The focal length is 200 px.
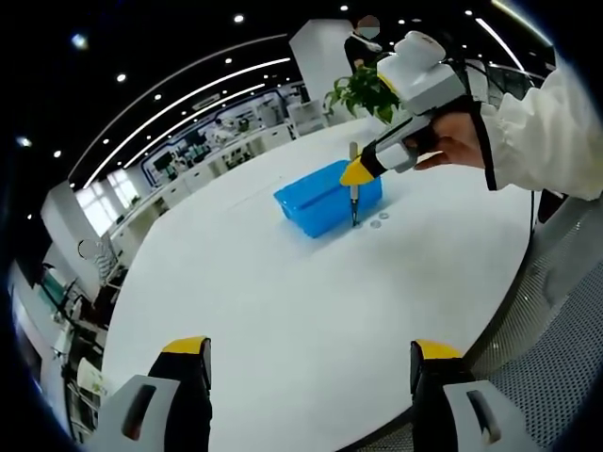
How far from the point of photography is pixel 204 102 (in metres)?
3.732

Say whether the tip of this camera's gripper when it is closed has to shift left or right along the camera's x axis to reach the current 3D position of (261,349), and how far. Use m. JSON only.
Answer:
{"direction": "left", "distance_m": 0.060}

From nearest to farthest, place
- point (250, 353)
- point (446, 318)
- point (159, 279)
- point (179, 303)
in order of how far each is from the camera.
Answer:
point (446, 318) → point (250, 353) → point (179, 303) → point (159, 279)

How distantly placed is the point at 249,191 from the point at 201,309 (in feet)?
1.331

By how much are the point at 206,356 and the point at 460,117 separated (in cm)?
26.9

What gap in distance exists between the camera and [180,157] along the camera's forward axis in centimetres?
413.6

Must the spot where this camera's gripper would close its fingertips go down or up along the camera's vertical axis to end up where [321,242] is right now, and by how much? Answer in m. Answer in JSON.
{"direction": "up", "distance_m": 0.061}

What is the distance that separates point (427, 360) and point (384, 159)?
6.85 inches

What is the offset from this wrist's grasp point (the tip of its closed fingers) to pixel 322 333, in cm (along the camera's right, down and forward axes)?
(0.7, 3.3, 7.3)

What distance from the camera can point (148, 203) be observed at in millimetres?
2246

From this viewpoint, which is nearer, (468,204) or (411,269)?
(411,269)

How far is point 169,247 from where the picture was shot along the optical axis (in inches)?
19.46

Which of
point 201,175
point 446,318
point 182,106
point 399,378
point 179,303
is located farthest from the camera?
point 182,106

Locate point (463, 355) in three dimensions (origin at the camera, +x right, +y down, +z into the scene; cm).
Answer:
(13.6, 10.1, 12.0)

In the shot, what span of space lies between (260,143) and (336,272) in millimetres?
2760

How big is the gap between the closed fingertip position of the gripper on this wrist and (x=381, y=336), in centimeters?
8.6

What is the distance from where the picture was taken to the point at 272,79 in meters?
3.994

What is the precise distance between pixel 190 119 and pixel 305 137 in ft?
16.876

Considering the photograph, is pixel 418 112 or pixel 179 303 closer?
pixel 418 112

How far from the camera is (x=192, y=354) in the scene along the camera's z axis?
0.076m

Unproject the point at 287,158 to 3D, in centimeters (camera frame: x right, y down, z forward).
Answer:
(-9.7, -33.6, 73.0)

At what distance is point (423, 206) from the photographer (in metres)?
0.284

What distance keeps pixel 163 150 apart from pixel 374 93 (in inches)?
228.02

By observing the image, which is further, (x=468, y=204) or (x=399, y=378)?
(x=468, y=204)

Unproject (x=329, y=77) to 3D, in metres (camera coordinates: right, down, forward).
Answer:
(0.258, -2.571, 2.271)

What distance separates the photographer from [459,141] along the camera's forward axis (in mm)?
136

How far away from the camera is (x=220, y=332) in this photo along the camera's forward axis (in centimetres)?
22.2
